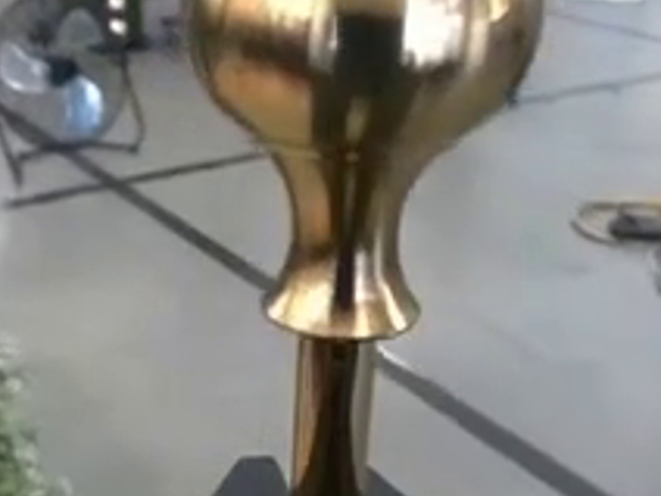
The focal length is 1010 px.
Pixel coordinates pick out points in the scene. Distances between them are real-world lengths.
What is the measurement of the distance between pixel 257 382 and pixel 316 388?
2.293m

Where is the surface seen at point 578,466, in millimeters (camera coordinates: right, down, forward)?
(507, 456, 2153)

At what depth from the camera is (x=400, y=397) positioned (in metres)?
2.342

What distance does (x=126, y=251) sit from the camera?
2.955m

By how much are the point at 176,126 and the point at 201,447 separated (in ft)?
6.952

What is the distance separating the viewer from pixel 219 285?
2.803m

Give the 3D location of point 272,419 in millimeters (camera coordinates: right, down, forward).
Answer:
(-132, 380, 2225)

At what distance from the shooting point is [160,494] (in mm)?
1950

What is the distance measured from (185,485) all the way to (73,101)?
1.912m

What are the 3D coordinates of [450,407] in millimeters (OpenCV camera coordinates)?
(263, 361, 2314)

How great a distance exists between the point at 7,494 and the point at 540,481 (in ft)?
5.956

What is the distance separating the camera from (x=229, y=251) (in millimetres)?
3001

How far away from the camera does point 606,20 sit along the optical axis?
5665 millimetres

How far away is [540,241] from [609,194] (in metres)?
0.514

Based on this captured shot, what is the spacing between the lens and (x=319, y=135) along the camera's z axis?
0.277 feet

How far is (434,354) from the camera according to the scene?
2533 mm

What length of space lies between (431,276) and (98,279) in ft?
3.068

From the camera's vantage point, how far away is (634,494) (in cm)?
207.8
